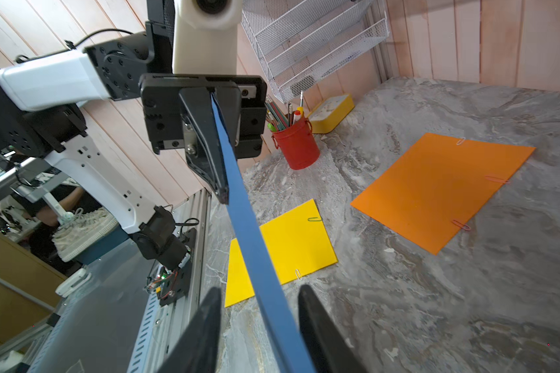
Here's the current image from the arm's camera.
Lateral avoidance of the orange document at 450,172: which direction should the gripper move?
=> left
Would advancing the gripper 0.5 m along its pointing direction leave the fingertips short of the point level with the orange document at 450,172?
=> no
